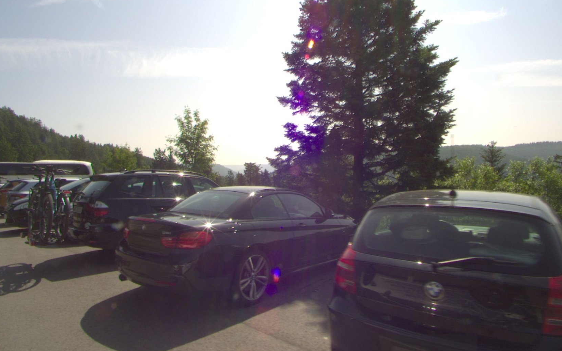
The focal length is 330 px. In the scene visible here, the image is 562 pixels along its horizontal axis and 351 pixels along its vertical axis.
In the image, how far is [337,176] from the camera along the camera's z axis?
1060 centimetres

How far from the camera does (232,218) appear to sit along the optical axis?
13.3 feet

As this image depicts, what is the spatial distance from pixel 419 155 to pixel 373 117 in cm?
173

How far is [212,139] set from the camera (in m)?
14.5

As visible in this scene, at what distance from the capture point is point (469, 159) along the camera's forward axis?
19.0 m

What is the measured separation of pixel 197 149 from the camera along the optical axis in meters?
14.4

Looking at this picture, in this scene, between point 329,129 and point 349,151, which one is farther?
point 329,129

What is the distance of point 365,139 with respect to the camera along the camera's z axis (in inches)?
433

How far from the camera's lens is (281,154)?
12.3 m

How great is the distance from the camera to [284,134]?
12890mm

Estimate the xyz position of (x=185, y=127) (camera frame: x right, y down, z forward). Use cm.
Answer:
(-398, -191, 1406)

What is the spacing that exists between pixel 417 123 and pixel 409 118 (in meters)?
0.51

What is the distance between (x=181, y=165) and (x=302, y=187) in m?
5.36

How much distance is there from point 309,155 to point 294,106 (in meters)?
2.58

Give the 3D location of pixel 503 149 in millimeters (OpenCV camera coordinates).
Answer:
(14804, -1654, 21996)

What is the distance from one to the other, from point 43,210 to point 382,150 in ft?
29.2

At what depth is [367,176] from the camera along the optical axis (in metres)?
11.3

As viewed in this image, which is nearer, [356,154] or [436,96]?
[436,96]

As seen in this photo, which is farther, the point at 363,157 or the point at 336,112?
the point at 336,112

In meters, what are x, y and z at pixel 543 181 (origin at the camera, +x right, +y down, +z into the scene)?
(12.36, 0.29, 15.59)

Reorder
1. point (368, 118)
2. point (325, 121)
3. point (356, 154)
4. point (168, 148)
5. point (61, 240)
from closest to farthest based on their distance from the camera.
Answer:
point (61, 240)
point (368, 118)
point (356, 154)
point (325, 121)
point (168, 148)

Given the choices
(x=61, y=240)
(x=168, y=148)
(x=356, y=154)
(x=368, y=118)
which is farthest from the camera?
(x=168, y=148)

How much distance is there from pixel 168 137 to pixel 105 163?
1512 cm
